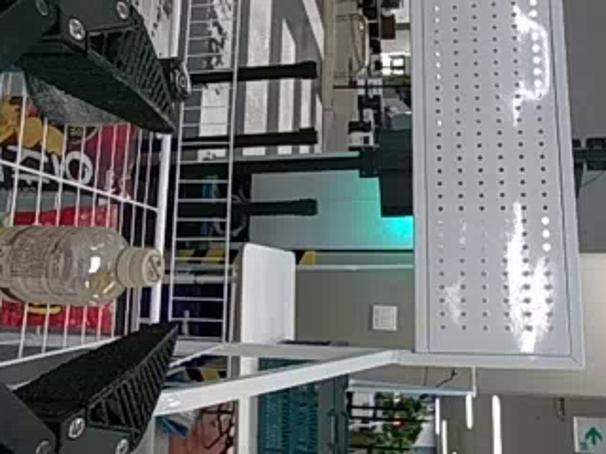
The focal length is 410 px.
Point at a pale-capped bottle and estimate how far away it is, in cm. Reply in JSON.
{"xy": [61, 265], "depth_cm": 29.0}
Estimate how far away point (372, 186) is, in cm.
230.3
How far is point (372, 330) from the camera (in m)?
2.120
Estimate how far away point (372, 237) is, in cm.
223.3
